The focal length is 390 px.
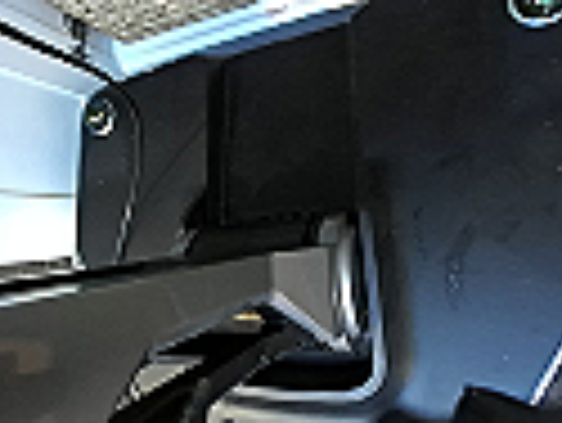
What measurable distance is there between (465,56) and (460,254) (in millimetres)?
194

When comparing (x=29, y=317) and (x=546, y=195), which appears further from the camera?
(x=546, y=195)

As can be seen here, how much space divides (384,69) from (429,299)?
23.9cm

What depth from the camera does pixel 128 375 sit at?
0.431ft

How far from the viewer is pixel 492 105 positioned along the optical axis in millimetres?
376

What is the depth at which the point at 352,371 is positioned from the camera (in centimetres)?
39.5

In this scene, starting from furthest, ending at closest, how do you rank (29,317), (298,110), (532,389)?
(298,110) > (532,389) > (29,317)

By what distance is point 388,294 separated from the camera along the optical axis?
0.38 meters

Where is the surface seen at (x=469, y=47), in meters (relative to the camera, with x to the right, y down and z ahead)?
(0.185, -0.161, 0.390)

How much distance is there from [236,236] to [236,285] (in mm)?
163

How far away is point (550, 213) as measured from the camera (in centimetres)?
34.6

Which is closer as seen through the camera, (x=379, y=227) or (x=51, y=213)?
(x=379, y=227)

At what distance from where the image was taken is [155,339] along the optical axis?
145 millimetres

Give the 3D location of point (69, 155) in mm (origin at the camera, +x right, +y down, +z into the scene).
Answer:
(-366, -97, 667)

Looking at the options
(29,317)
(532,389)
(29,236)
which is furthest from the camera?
(29,236)

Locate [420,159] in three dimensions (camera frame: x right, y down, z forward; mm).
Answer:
(137, -51, 393)

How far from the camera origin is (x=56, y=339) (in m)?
0.11

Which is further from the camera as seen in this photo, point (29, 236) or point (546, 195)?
point (29, 236)

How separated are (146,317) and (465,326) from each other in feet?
1.02

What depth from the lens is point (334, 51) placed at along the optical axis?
48.8cm

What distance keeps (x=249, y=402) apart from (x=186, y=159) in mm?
296

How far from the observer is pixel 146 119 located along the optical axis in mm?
536

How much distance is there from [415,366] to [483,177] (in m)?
0.19
